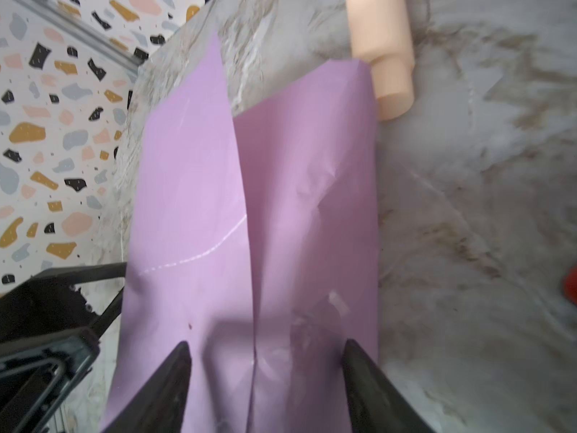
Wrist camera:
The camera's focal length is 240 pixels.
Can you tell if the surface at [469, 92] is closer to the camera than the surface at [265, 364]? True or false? False.
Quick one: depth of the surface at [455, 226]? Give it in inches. 4.9
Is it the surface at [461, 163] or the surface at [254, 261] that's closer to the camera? surface at [254, 261]
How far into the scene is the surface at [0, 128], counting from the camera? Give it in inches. 17.7
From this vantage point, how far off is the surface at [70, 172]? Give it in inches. 21.3
